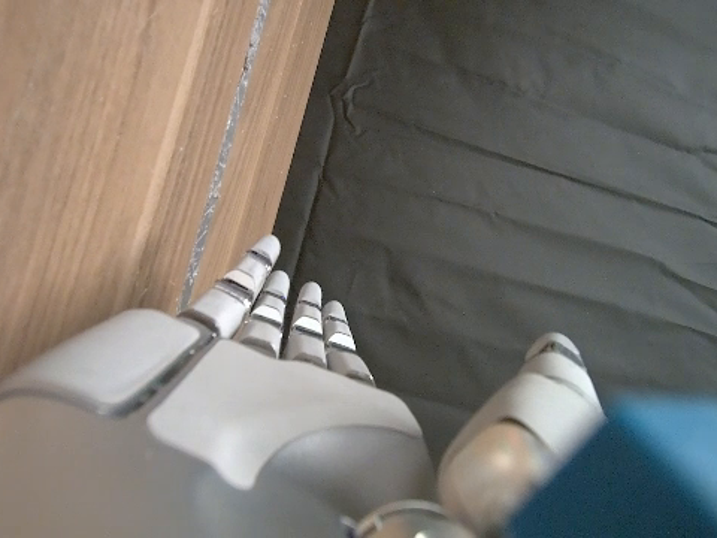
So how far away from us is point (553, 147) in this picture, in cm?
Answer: Point (553, 147) sits about 54.5 centimeters away.
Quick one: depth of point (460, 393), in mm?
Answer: Looks like 514 millimeters.
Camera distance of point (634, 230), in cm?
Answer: Roughly 54.4 centimeters.
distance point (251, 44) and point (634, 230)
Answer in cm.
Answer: Best guess: 59.4 centimeters.
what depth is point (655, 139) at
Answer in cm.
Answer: Maybe 55.1 centimeters.
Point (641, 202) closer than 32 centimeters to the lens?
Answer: nope
